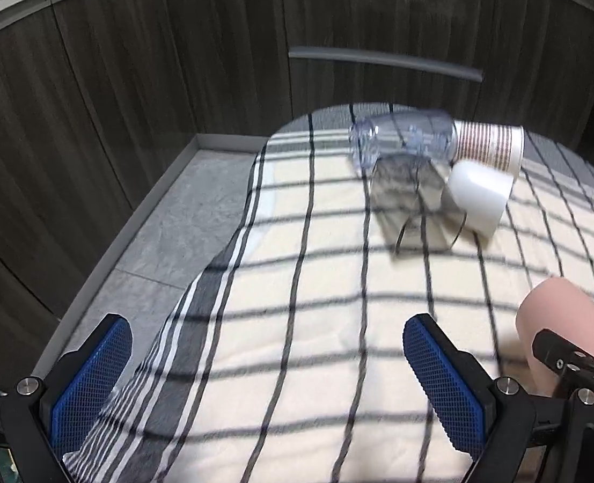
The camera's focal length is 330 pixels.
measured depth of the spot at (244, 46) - 90 cm
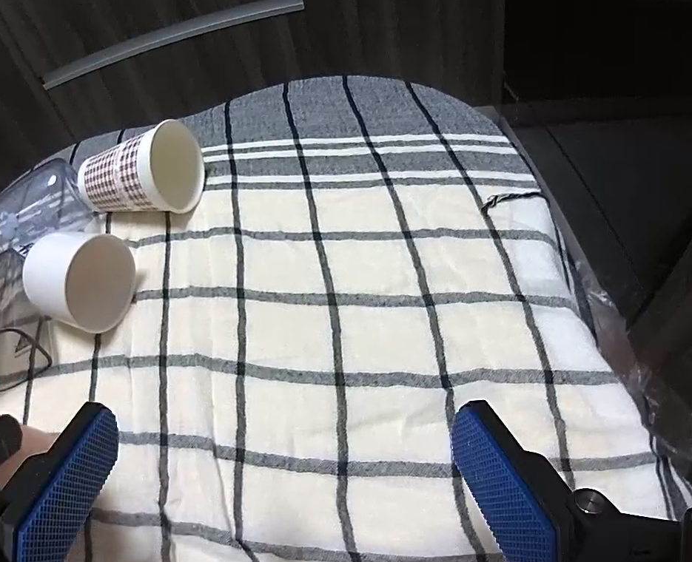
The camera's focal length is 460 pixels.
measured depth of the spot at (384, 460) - 23 cm
